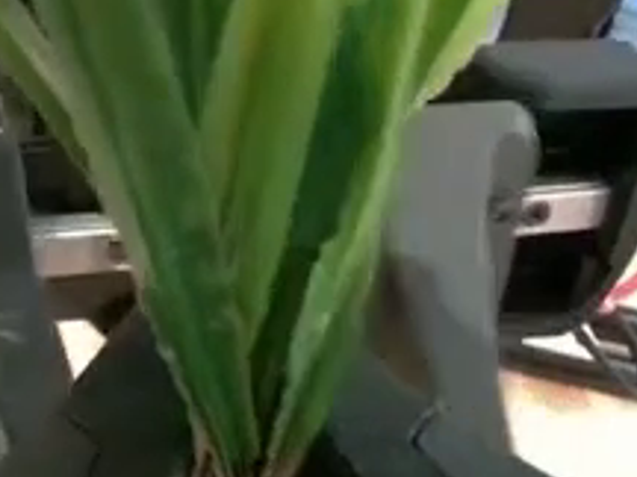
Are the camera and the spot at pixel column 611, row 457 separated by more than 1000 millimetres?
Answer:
No.
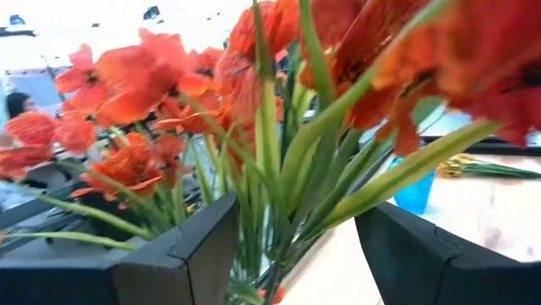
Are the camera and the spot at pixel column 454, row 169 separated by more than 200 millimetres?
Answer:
Yes.
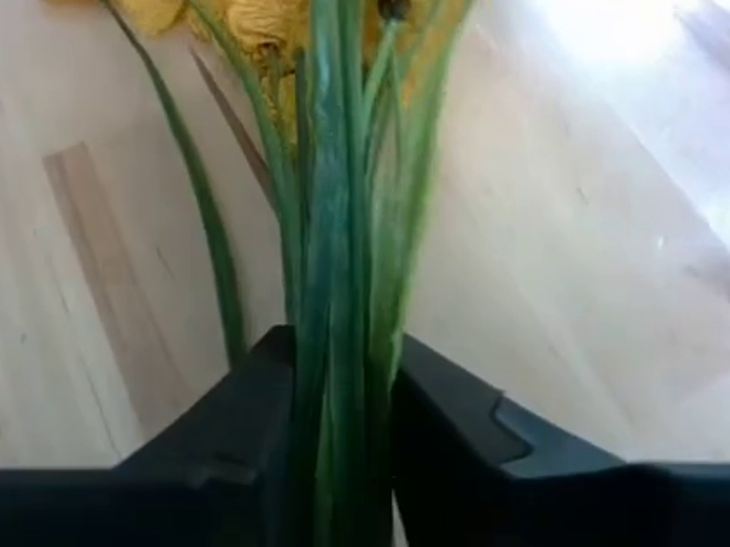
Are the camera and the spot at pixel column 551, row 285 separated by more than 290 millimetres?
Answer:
No.
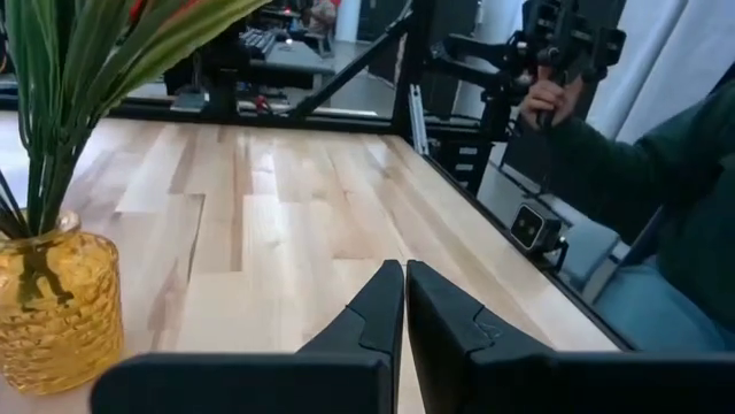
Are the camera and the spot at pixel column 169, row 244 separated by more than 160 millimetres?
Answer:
Yes.
